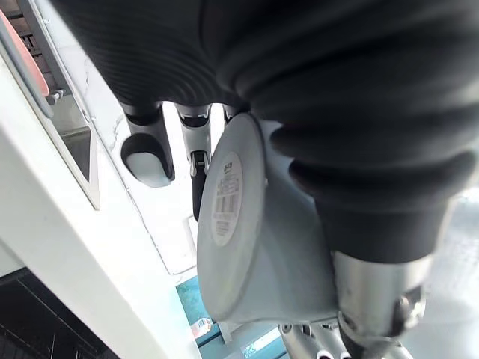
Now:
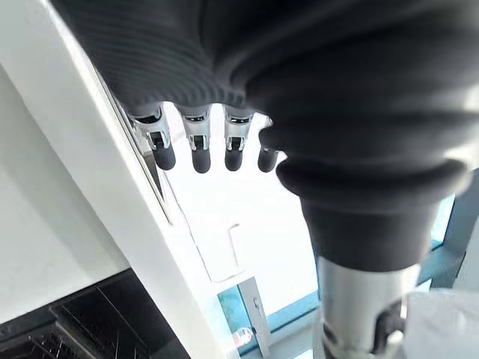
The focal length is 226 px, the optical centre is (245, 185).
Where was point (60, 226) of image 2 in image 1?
out of view
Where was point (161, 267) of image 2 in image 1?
[57, 284]
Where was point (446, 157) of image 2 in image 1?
moved
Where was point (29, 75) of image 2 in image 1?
out of view
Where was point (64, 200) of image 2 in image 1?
out of view
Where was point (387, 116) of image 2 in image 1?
on the gripper
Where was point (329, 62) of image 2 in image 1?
on the gripper
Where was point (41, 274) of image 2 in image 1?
out of view
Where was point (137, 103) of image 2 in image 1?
on the gripper
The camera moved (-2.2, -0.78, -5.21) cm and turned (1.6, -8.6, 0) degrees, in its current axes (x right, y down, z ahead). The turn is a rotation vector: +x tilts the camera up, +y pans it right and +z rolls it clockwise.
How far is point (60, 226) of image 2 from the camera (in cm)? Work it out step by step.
In image 1: out of view, so can't triangulate
Depth by eye ≈ 19.2 cm
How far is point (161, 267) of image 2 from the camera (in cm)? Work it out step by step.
In image 1: (57, 284)
Lens distortion: small
Corrected for the turn = (57, 284) rotated by (-1.6, 8.6, 0) degrees = (107, 281)
Shift in x = 107 − 161 = -54 px
Pixels from centre = 107 − 245 = -138 px
Depth = (focal length × move right − pixels from centre × move ahead) / shift = (226 × (-2.2) − (-138) × (-5.21)) / (-54) = (-497.2 − 718.98) / (-54) = -1216.18 / (-54) = 22.5 cm
